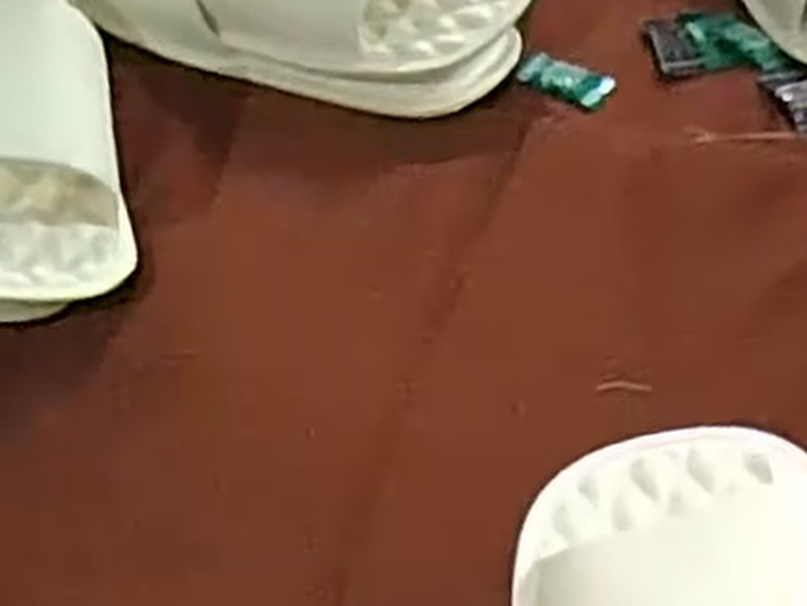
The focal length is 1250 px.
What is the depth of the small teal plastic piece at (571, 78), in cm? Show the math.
Edges: (518, 65), (609, 97)
Actual size: about 4.5 cm
Size in the image = sqrt((609 - 518)^2 + (97 - 65)^2) = 96 px
Distance from the camera = focal length * actual size / size in the image = 1250 * 4.5 / 96 = 58.6 cm
